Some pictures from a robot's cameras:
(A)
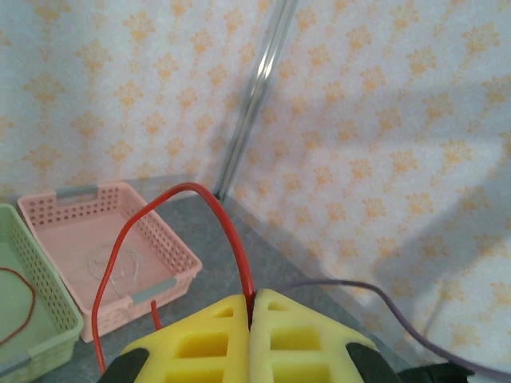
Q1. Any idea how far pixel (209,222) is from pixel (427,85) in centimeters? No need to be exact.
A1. 58 centimetres

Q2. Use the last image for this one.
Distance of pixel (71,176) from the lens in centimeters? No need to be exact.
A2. 61 centimetres

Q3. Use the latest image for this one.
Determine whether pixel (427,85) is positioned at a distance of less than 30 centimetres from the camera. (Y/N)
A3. N

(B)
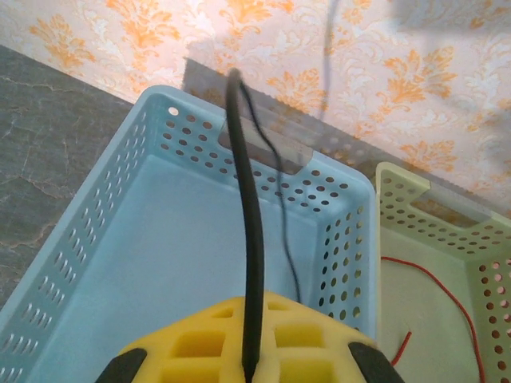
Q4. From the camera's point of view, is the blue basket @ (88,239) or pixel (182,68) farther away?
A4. pixel (182,68)

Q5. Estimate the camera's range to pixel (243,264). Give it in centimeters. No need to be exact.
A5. 29 centimetres

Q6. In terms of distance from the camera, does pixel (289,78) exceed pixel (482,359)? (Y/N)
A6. N

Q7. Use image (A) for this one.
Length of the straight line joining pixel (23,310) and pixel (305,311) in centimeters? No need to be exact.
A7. 56 centimetres

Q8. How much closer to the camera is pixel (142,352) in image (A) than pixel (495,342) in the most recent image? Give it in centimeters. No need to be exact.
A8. 27 centimetres

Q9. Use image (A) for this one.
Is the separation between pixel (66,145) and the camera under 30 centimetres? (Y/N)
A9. N

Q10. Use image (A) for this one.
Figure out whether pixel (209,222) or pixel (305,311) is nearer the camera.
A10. pixel (305,311)

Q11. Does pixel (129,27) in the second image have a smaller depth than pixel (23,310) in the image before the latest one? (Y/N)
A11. Y

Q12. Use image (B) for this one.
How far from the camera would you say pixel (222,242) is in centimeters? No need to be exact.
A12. 29 centimetres

